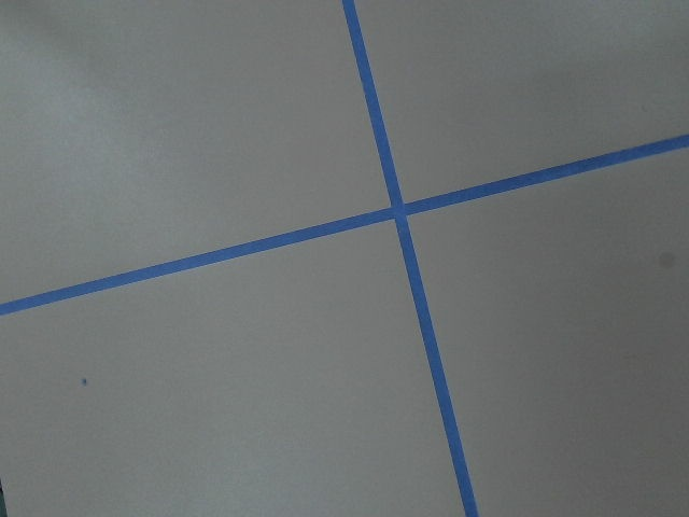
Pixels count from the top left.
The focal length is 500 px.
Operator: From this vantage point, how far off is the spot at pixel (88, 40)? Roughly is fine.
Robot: 18 in
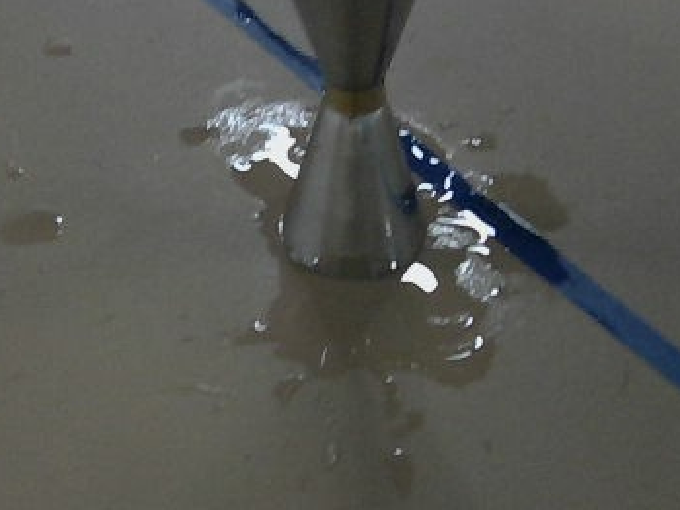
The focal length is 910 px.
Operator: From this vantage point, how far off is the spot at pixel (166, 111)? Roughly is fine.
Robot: 12 in
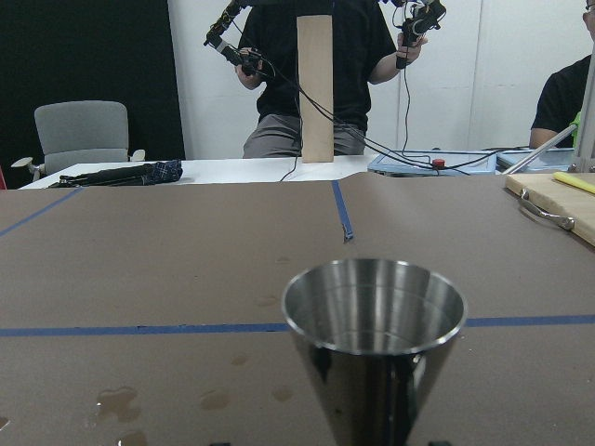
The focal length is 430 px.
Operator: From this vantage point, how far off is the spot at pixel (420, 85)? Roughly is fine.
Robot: 97 in
